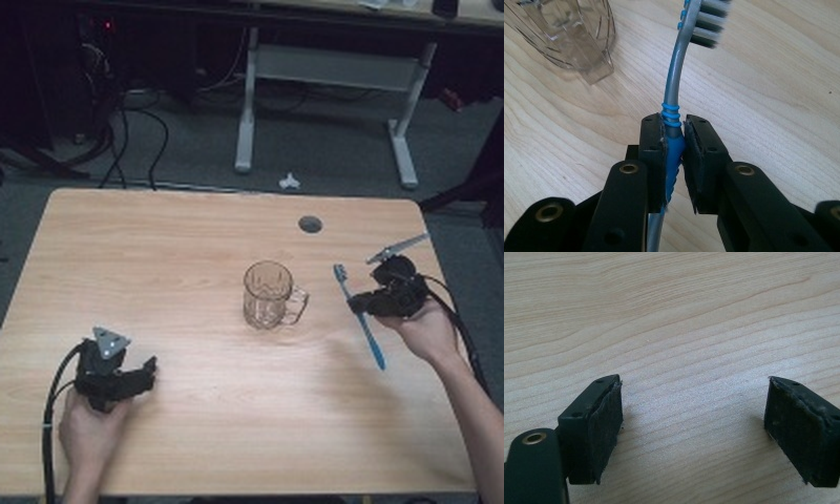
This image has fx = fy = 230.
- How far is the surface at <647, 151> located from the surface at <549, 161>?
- 14.1cm.
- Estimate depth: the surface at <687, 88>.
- 19.4cm.
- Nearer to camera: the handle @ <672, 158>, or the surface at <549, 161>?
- The handle @ <672, 158>.
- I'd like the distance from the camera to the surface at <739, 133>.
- 18.4cm.
